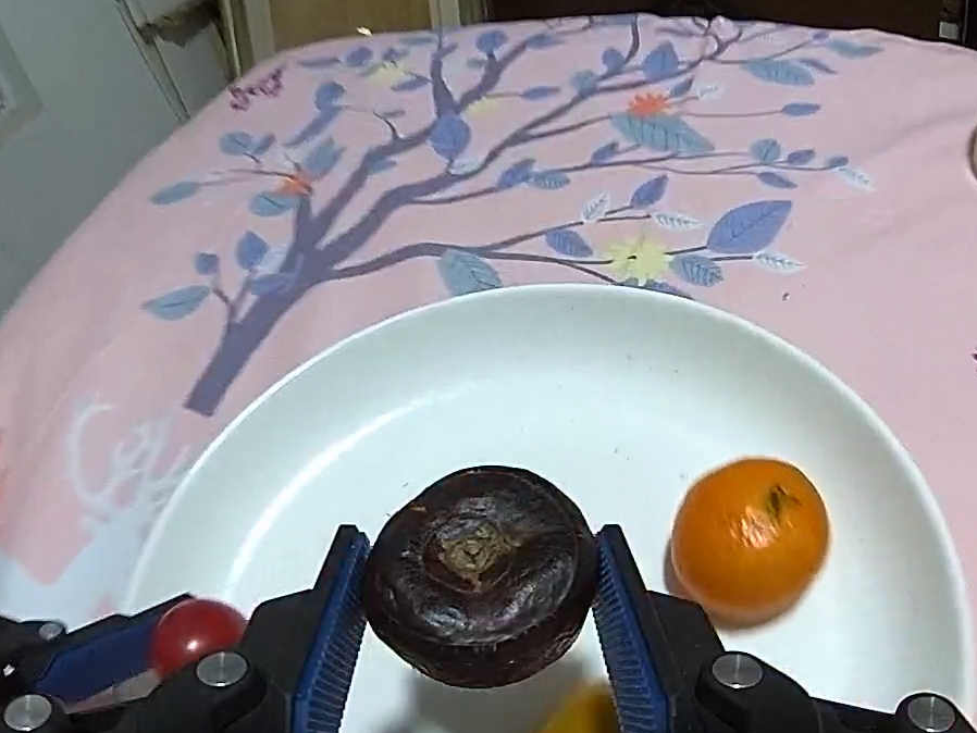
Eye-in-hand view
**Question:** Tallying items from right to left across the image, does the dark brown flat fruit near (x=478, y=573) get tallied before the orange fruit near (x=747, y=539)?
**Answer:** no

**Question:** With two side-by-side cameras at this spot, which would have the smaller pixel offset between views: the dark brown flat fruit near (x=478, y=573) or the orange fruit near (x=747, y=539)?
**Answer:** the orange fruit

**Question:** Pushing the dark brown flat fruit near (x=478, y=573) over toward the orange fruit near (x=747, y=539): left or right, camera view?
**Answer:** right

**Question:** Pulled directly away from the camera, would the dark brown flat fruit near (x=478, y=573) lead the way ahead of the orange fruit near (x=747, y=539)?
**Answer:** no

